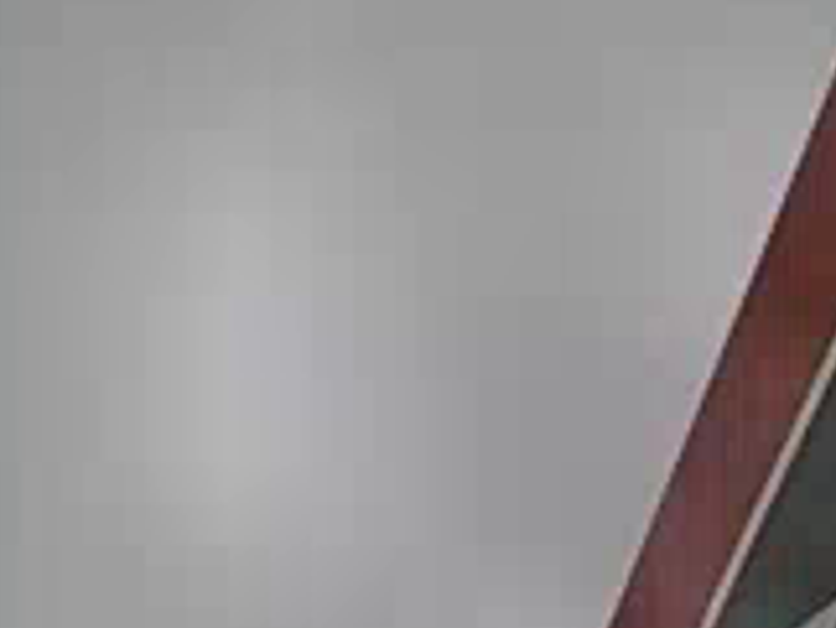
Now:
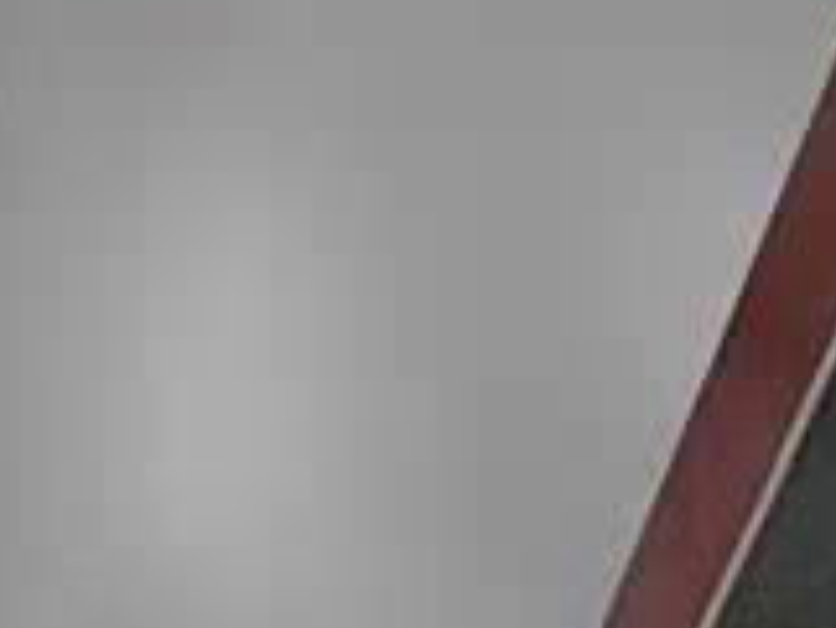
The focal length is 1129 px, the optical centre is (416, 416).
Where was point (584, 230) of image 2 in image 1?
[619, 140]
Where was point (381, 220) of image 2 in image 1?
[406, 124]
